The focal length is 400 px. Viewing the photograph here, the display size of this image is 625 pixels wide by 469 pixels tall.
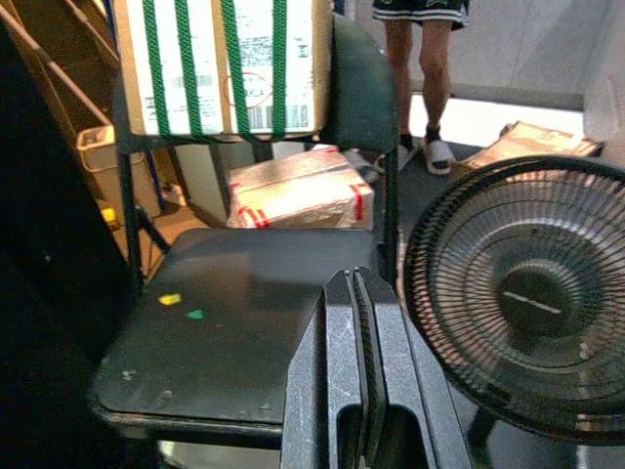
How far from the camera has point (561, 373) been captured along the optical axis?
0.44 metres

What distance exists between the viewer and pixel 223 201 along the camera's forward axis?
48.94 inches

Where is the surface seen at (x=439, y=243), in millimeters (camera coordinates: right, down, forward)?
(165, 22, 516)

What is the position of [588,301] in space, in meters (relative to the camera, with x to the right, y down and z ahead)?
(0.290, 0.079, 0.416)

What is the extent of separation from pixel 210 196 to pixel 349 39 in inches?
32.99

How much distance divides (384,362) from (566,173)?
0.44m

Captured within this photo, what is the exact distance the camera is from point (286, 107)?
0.46 m

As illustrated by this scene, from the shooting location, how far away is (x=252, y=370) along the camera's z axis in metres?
0.50

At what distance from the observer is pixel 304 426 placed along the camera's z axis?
0.07 m

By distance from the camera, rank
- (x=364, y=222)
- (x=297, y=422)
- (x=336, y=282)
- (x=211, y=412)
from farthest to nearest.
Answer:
(x=364, y=222) → (x=211, y=412) → (x=336, y=282) → (x=297, y=422)

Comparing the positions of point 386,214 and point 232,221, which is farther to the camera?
point 232,221

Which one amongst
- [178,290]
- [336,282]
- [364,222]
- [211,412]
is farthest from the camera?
[364,222]

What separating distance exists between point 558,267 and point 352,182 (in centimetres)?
69.0

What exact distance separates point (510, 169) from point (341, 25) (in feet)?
0.92

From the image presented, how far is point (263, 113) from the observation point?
464mm

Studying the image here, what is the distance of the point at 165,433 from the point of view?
467mm

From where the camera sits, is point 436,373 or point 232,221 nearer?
point 436,373

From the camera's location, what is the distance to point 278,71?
17.72 inches

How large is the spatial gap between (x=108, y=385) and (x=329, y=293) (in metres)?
0.52

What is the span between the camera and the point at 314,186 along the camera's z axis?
107.9 centimetres

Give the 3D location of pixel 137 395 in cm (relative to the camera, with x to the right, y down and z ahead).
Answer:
(-21.8, 20.8, 48.5)

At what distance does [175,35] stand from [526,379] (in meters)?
0.57
